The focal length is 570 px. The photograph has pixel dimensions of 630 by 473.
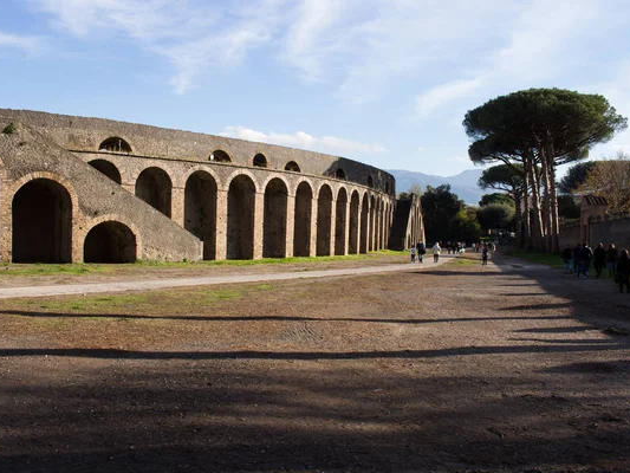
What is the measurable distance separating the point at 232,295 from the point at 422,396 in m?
7.15

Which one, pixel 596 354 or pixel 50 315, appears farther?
pixel 50 315

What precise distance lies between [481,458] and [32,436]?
8.57ft

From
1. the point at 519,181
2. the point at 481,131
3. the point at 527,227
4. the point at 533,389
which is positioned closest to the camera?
the point at 533,389

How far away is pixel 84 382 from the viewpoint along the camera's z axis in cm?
464

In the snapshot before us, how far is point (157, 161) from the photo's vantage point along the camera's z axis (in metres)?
22.0

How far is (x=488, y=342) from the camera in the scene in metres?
6.87

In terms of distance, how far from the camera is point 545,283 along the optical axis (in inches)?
611

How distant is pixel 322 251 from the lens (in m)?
32.9

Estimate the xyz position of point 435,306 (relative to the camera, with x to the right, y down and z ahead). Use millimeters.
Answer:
(2146, 1252, 10203)

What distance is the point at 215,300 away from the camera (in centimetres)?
1018

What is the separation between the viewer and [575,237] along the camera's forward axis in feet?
110

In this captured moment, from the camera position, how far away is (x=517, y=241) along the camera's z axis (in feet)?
186

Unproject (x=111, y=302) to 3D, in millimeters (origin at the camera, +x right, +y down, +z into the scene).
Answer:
(-3347, 1080, 9478)

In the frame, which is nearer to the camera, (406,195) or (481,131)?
(481,131)

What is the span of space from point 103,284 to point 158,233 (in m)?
7.19

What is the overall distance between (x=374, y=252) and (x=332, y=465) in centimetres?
3756

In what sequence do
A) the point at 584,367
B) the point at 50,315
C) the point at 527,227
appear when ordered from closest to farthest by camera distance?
1. the point at 584,367
2. the point at 50,315
3. the point at 527,227

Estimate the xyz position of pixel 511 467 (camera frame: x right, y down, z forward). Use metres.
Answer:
(1.06, 1.25, 3.11)

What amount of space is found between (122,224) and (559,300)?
13244mm

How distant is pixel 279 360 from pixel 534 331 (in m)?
3.94

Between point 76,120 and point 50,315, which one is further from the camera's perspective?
point 76,120

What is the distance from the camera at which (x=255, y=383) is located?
15.4 ft
